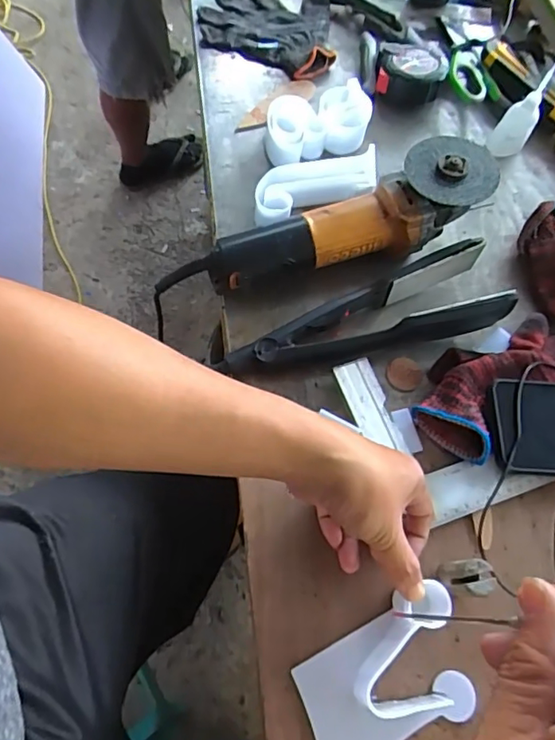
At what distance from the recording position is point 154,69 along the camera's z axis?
1.001 m

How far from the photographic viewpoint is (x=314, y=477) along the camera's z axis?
35.2 cm

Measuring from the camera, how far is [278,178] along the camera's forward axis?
0.568 m

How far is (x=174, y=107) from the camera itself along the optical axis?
5.129 feet

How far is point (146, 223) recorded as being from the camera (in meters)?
1.430

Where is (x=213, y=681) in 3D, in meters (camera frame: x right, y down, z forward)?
(-0.122, 0.583, 1.090)

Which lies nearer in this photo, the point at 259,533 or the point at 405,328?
the point at 259,533

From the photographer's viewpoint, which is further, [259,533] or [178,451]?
[259,533]

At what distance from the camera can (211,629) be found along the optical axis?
44.40 inches

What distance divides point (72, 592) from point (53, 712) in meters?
0.078

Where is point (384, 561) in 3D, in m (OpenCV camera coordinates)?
(0.073, 0.130, 0.395)

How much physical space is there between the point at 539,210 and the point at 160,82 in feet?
2.546

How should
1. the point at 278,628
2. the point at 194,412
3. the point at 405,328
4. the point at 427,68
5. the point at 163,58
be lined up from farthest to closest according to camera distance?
the point at 163,58 → the point at 427,68 → the point at 405,328 → the point at 278,628 → the point at 194,412

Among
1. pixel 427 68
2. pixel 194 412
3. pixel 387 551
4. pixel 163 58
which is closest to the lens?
pixel 194 412

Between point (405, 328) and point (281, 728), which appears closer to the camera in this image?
point (281, 728)

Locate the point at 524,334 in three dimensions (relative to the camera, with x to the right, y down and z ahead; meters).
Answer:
(0.236, -0.035, 0.541)

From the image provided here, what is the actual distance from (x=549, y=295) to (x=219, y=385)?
415 mm

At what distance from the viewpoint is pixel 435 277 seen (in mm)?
547

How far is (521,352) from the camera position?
0.518 m

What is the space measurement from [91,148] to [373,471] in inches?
57.52

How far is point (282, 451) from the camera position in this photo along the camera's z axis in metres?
0.334

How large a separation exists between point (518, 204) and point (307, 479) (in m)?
0.467

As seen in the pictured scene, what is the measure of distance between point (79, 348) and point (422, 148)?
41.7 centimetres
